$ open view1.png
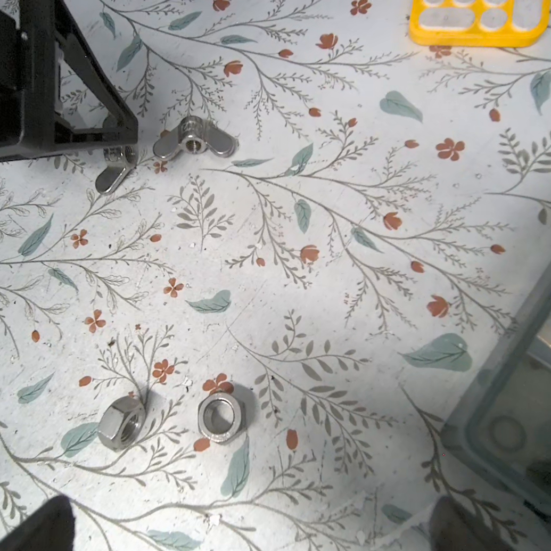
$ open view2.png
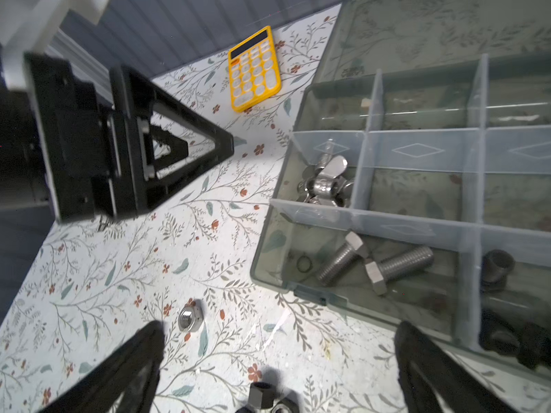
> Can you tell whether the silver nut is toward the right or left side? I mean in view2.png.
left
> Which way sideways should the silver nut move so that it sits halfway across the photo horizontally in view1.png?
right
